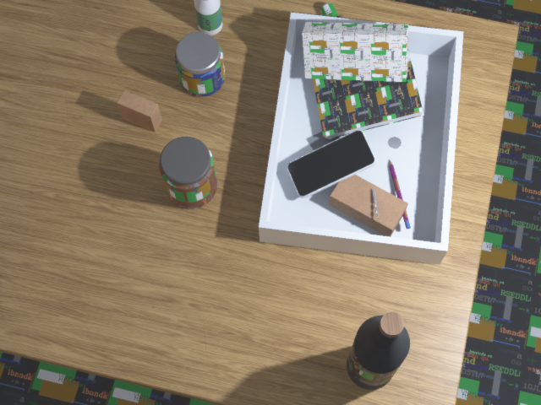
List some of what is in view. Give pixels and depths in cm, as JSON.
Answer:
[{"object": "pencil", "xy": [398, 192], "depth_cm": 150.6}]

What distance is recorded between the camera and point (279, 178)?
1536 millimetres

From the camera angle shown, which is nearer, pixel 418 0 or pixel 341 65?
pixel 341 65

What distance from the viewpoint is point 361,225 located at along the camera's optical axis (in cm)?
150.4

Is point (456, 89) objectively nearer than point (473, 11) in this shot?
Yes

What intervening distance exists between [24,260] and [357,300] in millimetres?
555

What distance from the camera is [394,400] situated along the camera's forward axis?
140.6 cm

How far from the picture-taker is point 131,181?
154.0 centimetres

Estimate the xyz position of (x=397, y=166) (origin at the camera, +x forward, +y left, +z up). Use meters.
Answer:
(1.541, -0.218, 0.062)

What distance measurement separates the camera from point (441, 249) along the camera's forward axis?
1413 mm

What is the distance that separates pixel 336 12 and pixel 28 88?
0.569 meters

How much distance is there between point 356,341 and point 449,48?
0.607 meters

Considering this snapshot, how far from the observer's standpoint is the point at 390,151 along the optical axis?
1.551 m

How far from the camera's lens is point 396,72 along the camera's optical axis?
1495mm

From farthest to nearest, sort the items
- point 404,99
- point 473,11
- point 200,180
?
point 473,11
point 404,99
point 200,180

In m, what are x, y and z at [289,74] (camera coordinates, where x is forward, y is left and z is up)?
(1.561, -0.033, 0.222)

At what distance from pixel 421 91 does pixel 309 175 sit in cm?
26.8

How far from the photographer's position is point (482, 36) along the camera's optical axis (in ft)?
5.354
